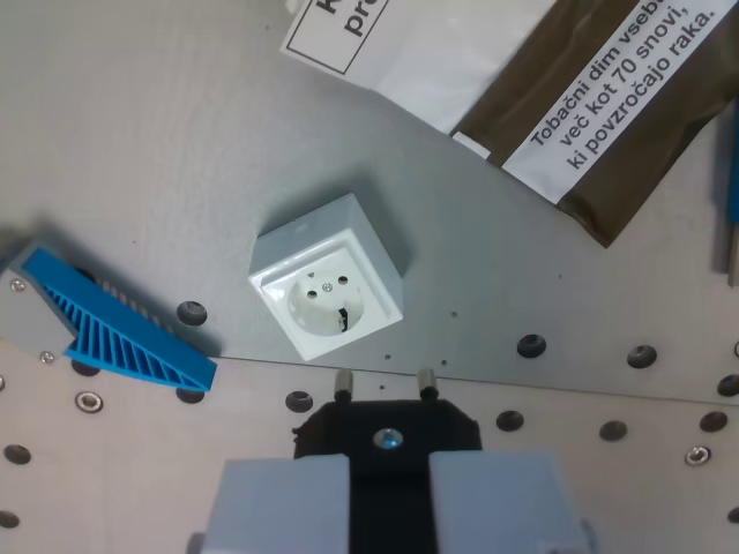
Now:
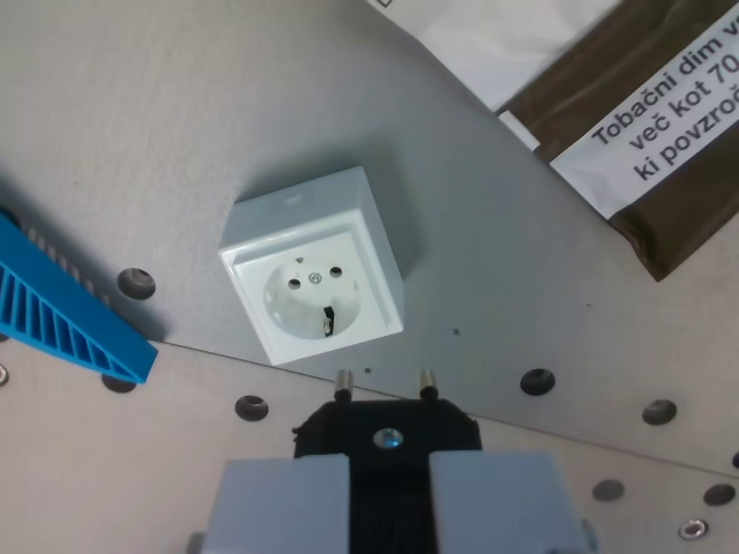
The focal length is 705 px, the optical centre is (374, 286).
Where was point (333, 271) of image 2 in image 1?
[340, 280]
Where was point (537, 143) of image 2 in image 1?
[488, 153]
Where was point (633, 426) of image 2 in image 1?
[621, 372]
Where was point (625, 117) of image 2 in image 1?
[553, 121]
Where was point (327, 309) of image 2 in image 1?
[341, 311]
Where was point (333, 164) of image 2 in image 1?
[329, 195]
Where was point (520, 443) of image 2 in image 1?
[527, 400]
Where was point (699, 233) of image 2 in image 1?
[631, 204]
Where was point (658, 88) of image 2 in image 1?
[576, 94]
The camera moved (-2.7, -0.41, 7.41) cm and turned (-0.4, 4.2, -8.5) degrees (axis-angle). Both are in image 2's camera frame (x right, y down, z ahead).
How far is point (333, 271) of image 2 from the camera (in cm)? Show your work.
Match in image 1: (340, 280)
Lens distortion: small
Corrected for the turn = (340, 280) rotated by (0.4, -4.2, 8.5) degrees = (290, 266)
Disparity in x = 290 - 333 = -43 px
Pixels from centre = 290 - 374 = -84 px
Depth = (focal length * move right - pixels from centre * move ahead) / disparity = (705 * (-2.7) - (-84) * 7.41) / (-43) = (-1903.5 - (-622.44)) / (-43) = -1281.06 / (-43) = 29.8 cm
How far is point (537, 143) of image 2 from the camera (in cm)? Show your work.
Match in image 1: (488, 153)
Lens distortion: small
Corrected for the turn = (488, 153) rotated by (0.4, -4.2, 8.5) degrees = (454, 164)
Disparity in x = 454 - 537 = -83 px
Pixels from centre = 454 - 374 = 80 px
Depth = (focal length * move right - pixels from centre * move ahead) / disparity = (705 * (-2.7) - 80 * 7.41) / (-83) = (-1903.5 - 592.8) / (-83) = -2496.3 / (-83) = 30.1 cm
